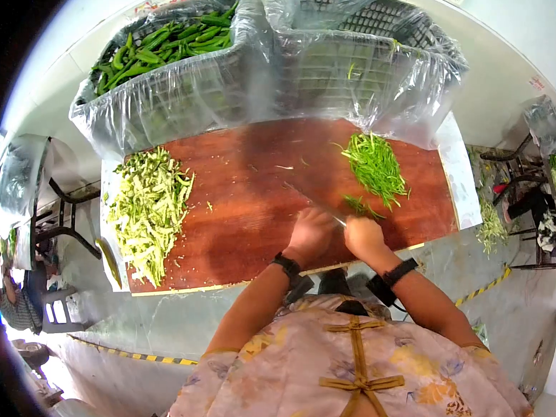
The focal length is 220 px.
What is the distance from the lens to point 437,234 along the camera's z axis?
500 mm

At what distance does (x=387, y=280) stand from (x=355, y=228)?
0.382 feet

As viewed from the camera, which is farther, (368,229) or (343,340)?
(368,229)

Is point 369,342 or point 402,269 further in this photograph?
point 402,269

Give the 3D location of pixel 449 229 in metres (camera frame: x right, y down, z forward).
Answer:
(0.496, 0.058, 0.498)

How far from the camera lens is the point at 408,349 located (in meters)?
0.174

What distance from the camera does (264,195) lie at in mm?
522

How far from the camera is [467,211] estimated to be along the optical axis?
1.720 ft

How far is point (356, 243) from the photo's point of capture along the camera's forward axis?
0.387 metres

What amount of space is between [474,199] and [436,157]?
22.0 centimetres

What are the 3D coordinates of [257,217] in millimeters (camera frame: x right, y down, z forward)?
(-46, 21, 507)

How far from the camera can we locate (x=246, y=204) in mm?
514

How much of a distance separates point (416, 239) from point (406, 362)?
0.424 meters

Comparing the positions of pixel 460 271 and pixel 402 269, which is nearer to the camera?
pixel 402 269

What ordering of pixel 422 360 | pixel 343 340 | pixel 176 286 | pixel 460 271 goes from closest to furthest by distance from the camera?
pixel 422 360 → pixel 343 340 → pixel 176 286 → pixel 460 271

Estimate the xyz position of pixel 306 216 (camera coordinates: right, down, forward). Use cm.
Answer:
(6.3, 1.7, 48.3)

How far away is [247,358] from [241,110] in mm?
516

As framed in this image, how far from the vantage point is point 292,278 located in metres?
0.419

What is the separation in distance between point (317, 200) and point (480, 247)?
1670mm

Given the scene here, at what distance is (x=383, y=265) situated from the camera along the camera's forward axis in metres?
0.351

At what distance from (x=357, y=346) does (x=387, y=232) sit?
362mm

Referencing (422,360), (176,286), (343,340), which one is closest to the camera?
(422,360)

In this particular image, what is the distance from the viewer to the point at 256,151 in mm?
544
